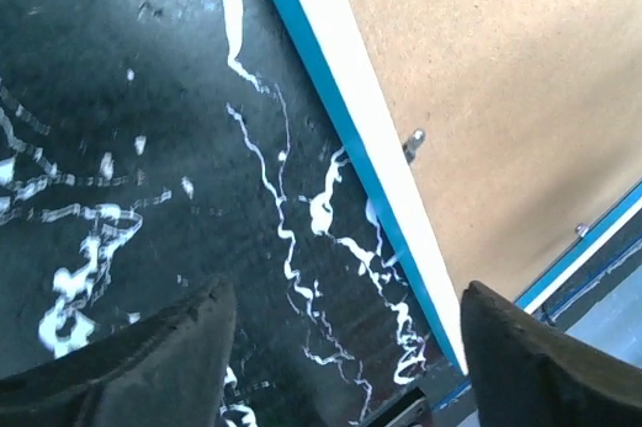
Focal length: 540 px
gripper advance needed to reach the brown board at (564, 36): 14 centimetres.
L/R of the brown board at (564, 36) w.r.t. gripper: Right.
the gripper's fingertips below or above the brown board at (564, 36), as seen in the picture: Below.
